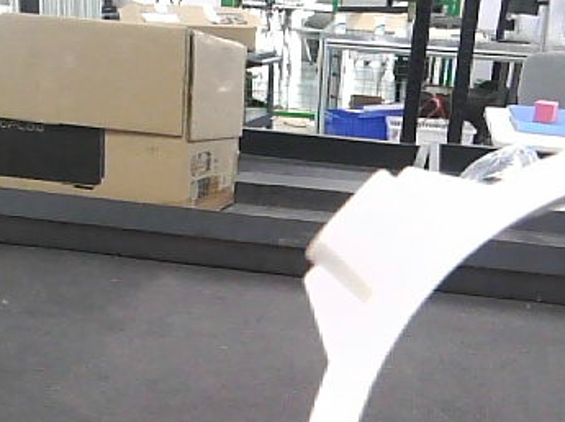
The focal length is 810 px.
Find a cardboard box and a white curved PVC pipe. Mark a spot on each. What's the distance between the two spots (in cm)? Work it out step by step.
Cardboard box: at (59, 105), depth ≈ 103.0 cm
White curved PVC pipe: at (408, 228), depth ≈ 12.4 cm
Gap across the image ≈ 40.0 cm
Depth gap = 103.0 - 12.4 = 90.6 cm
Total distance = √(gap across the image² + depth gap²) = √(40.0² + 90.6²) = 99.0 cm
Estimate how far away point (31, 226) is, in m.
1.067
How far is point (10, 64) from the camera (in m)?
1.021
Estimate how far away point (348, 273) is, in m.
0.133
